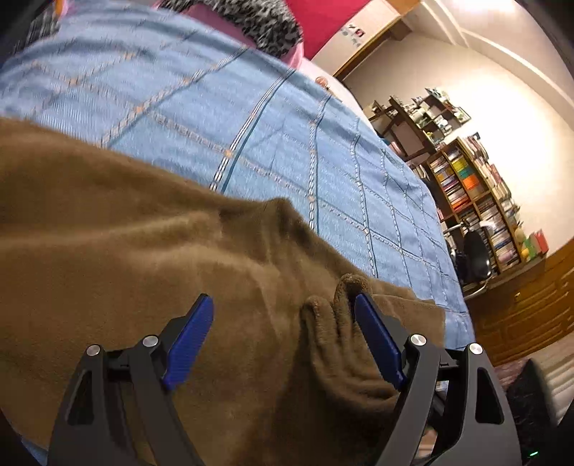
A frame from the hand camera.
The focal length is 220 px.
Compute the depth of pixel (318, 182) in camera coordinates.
0.354 m.

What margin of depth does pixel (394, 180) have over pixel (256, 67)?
0.198 m.

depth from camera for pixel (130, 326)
0.096 m.

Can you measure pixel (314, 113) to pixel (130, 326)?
0.543 m.

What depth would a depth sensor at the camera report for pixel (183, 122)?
0.233 m.

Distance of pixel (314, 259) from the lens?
0.221 m.

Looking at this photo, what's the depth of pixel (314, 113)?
0.477 m.

